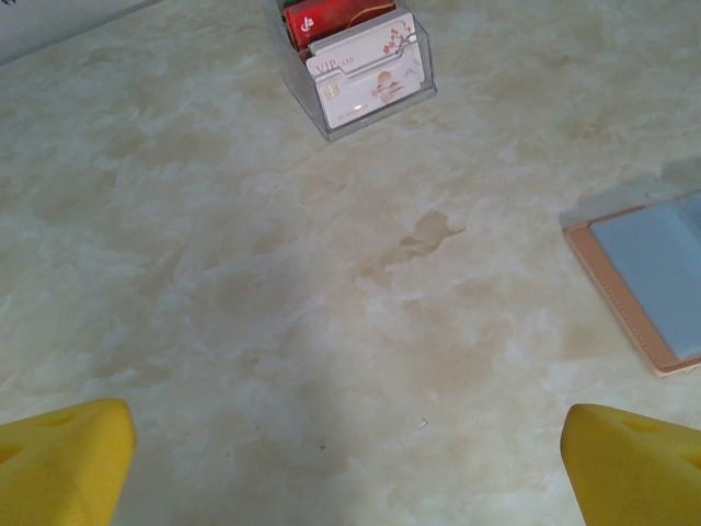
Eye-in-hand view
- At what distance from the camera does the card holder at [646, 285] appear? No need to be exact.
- about 26 cm
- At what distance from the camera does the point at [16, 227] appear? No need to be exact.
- about 34 cm
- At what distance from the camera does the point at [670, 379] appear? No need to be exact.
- about 24 cm
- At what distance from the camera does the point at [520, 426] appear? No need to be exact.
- about 24 cm
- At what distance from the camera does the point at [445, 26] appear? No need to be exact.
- about 41 cm
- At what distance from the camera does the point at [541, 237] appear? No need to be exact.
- about 29 cm
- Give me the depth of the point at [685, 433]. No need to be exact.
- about 8 cm
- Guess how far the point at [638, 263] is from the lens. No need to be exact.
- about 27 cm
